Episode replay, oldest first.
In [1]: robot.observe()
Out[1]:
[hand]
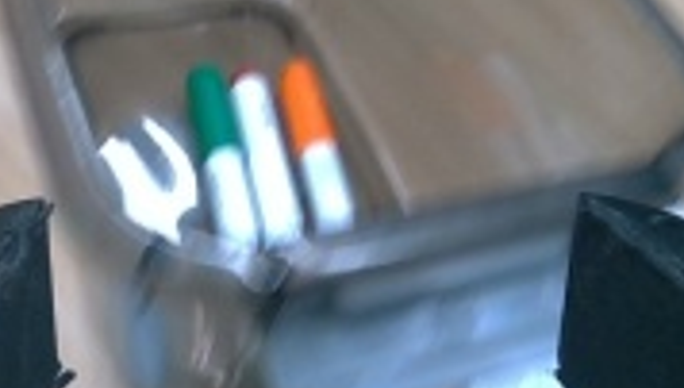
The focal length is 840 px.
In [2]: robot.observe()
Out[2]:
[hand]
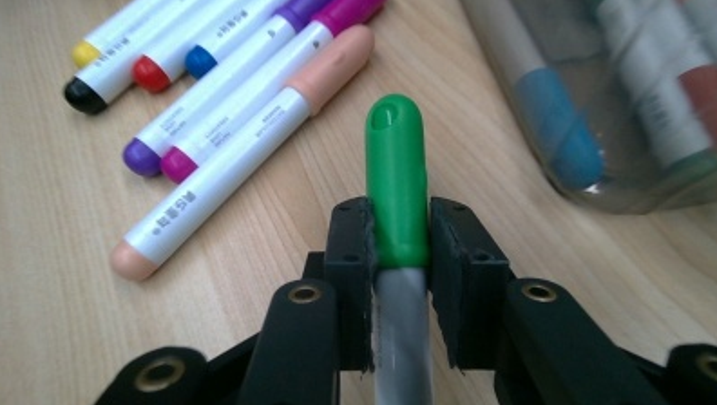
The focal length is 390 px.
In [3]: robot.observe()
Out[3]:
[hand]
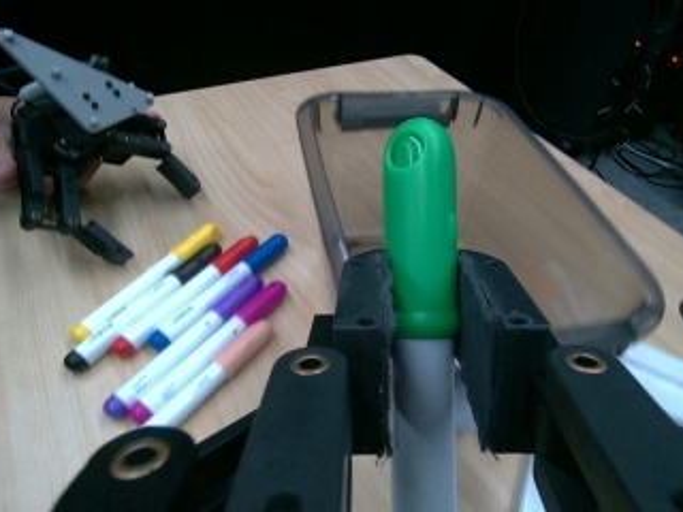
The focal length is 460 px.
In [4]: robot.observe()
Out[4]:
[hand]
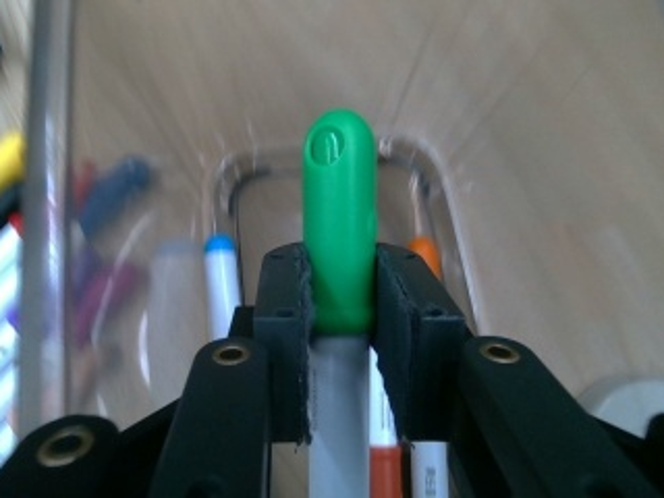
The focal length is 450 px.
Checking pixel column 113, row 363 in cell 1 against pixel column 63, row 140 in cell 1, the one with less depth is pixel column 63, row 140 in cell 1.
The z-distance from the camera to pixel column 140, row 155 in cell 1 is 32 cm.
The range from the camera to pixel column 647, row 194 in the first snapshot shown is 19 cm.
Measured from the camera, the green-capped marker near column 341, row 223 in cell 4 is 10 cm away.
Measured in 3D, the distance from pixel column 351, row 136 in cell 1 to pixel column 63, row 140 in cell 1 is 20 cm.
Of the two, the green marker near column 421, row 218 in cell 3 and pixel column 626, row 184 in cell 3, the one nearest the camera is the green marker near column 421, row 218 in cell 3.
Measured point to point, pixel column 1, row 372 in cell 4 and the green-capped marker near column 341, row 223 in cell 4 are 18 cm apart.
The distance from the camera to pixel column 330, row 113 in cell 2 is 17 cm.
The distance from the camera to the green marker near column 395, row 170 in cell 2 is 10 cm.
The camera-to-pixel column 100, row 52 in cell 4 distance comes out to 24 cm.
